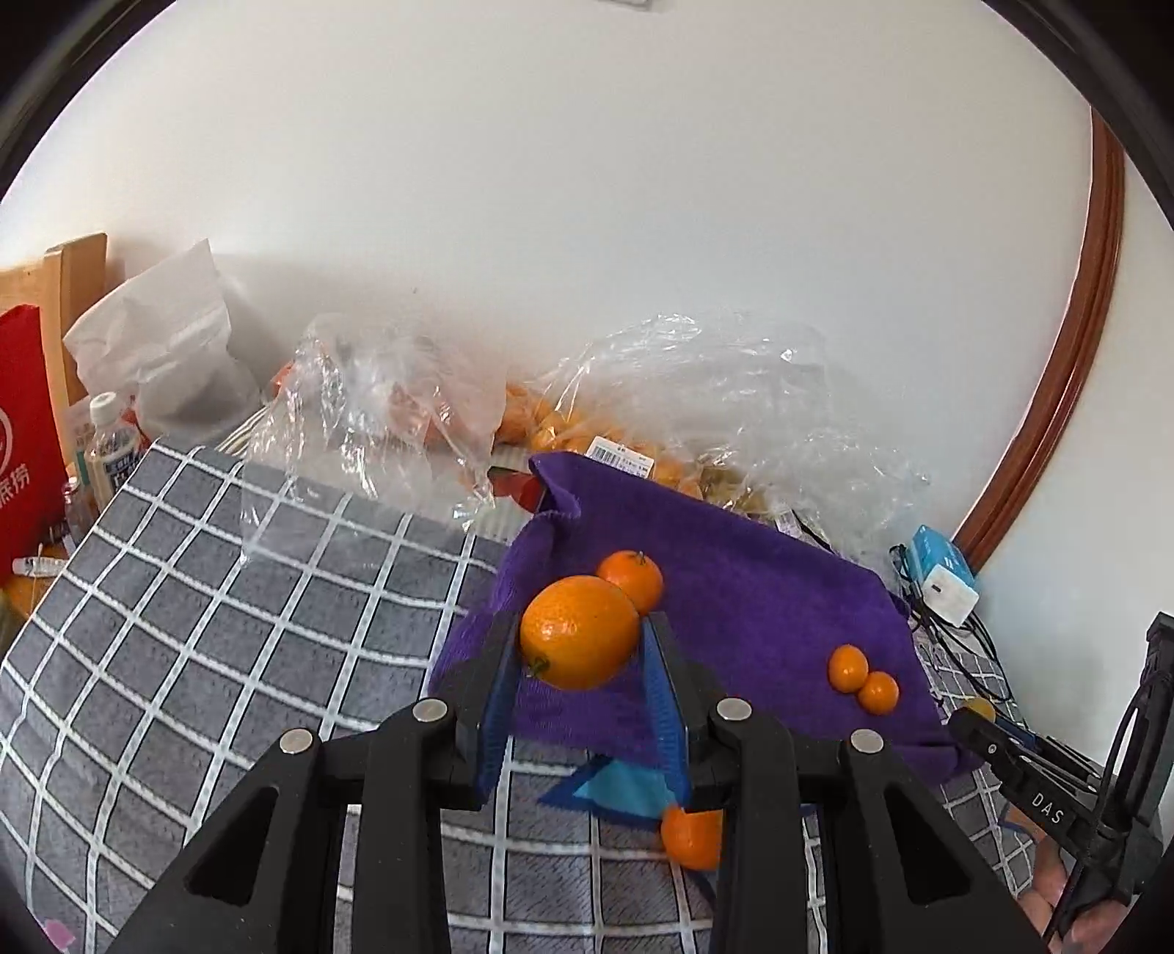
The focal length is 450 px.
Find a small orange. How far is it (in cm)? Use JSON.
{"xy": [642, 581], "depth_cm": 25.8}
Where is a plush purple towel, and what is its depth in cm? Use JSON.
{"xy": [756, 604], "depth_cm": 32.6}
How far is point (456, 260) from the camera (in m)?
0.390
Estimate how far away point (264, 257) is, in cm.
36.5
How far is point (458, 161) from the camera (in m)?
0.334
